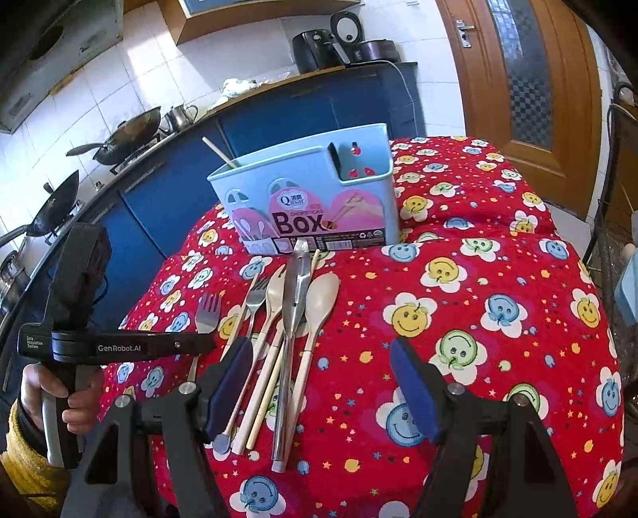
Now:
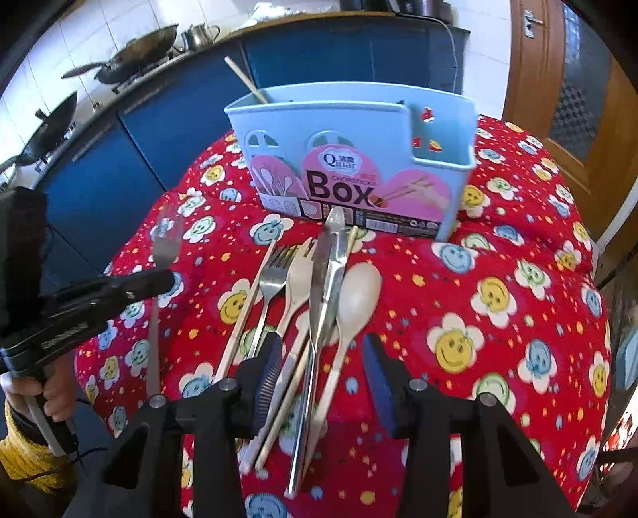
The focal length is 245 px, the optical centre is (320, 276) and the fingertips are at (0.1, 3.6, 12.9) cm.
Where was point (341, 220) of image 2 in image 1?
[305, 247]
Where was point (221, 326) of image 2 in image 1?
[221, 341]
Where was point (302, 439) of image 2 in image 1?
[283, 415]
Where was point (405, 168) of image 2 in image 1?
[338, 191]
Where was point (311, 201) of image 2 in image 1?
[281, 238]
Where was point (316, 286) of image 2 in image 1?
[288, 295]
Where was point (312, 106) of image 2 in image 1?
[264, 163]
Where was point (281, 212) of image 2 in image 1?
[262, 254]
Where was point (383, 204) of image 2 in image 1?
[333, 226]
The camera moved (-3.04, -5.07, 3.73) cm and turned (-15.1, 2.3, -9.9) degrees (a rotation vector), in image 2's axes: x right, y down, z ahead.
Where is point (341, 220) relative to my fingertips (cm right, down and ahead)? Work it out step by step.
Match in image 1: (305, 247)
Lens distortion: small
Without the rotation = (305, 247) rotated by (15.1, -2.3, 9.9) degrees = (305, 175)
Parallax in y = 175 - 220 = -45 px
Pixels from centre = 175 - 276 = -101 px
Depth = (focal length · move down - pixels from centre · move ahead) / parallax = (245 · (-5.07) - (-101) · 3.73) / (-45) = (-1242.15 - (-376.73)) / (-45) = -865.42 / (-45) = 19.2 cm
Right of the camera = (x - centre x) · depth / focal length = (341 - 320) · 19.2 / 245 = 1.6 cm
Down from the camera = (y - centre y) · depth / focal length = (220 - 276) · 19.2 / 245 = -4.4 cm
Offset = (right, down, depth) - fingertips = (1.6, -4.4, 19.2) - (0.1, 3.6, 12.9) = (1.5, -8.0, 6.3) cm
Between the fingers? no
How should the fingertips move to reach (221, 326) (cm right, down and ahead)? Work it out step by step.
Match in image 1: (221, 341)
Lens distortion: small
Without the rotation = (221, 341) rotated by (15.1, -2.3, 9.9) degrees = (208, 257)
Parallax in y = 257 - 326 = -69 px
Pixels from centre = 257 - 276 = -19 px
Depth = (focal length · move down - pixels from centre · move ahead) / parallax = (245 · (-5.07) - (-19) · 3.73) / (-69) = (-1242.15 - (-70.87)) / (-69) = -1171.28 / (-69) = 17.0 cm
Right of the camera ≈ -7.3 cm
Down from the camera ≈ 3.7 cm
Offset = (right, down, depth) - fingertips = (-7.3, 3.7, 17.0) - (0.1, 3.6, 12.9) = (-7.4, 0.1, 4.1) cm
Between the fingers? no
